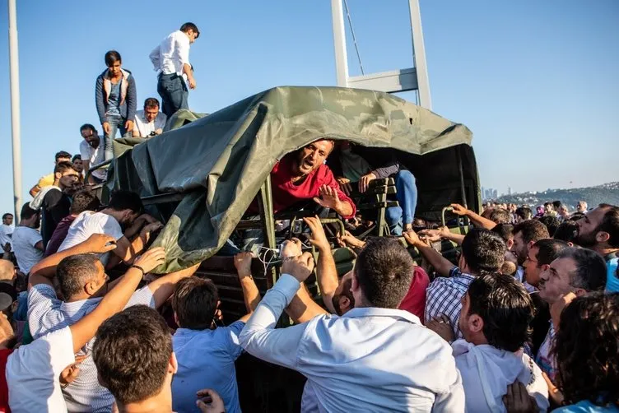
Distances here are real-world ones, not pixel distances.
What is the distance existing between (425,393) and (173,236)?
84.3 inches

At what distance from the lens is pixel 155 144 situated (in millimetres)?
4531

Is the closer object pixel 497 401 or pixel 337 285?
pixel 497 401

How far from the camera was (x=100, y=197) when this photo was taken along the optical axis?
581cm

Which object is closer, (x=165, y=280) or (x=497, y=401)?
(x=497, y=401)

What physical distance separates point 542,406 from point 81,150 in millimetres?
8044

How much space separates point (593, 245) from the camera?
405 cm

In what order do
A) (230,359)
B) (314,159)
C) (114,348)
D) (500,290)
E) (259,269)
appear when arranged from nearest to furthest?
(114,348) < (500,290) < (230,359) < (259,269) < (314,159)

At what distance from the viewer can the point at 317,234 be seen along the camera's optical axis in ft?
9.63

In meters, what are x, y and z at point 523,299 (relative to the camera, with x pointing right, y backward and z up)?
(1.11, -2.23, -0.48)

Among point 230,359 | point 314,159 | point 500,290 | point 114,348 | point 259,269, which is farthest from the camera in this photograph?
point 314,159

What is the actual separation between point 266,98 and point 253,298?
162 centimetres

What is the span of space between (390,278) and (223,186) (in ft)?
5.38

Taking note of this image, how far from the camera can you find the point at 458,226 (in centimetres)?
570

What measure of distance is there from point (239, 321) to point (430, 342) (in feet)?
4.79

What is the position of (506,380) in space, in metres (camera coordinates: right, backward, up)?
(0.95, -2.06, -0.84)

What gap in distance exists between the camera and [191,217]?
131 inches

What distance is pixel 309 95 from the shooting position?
369 cm

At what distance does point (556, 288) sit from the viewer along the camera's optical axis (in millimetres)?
2672

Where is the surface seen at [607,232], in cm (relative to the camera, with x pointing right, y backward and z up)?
(275, -396, -24)

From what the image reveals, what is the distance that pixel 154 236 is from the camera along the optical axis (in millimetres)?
4082

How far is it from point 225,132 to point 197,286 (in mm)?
1447
